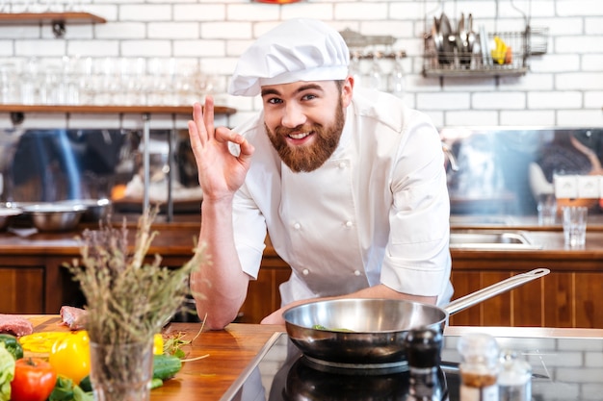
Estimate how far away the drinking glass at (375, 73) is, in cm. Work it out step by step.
Edges: (375, 53), (375, 88)
Physical size ≈ 19.4 cm
Size in the image = 88 − 53 = 35 px
Focal length ≈ 800 px
Depth = focal length × physical size ÷ size in the image = 800 × 19.4 ÷ 35 = 443.4 cm
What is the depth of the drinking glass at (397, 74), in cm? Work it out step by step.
Edges: (397, 55), (397, 96)
Physical size ≈ 22.4 cm
Size in the image = 96 − 55 = 41 px
Depth = focal length × physical size ÷ size in the image = 800 × 22.4 ÷ 41 = 437.1 cm
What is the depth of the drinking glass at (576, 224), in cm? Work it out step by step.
Edges: (575, 206), (574, 248)
Physical size ≈ 20.1 cm
Size in the image = √((575 − 574)² + (248 − 206)²) = 42 px
Depth = focal length × physical size ÷ size in the image = 800 × 20.1 ÷ 42 = 382.9 cm
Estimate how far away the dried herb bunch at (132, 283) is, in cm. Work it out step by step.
Edges: (83, 295), (199, 257)
Physical size ≈ 17.9 cm
Size in the image = √((199 − 83)² + (295 − 257)²) = 122 px
Depth = focal length × physical size ÷ size in the image = 800 × 17.9 ÷ 122 = 117.4 cm
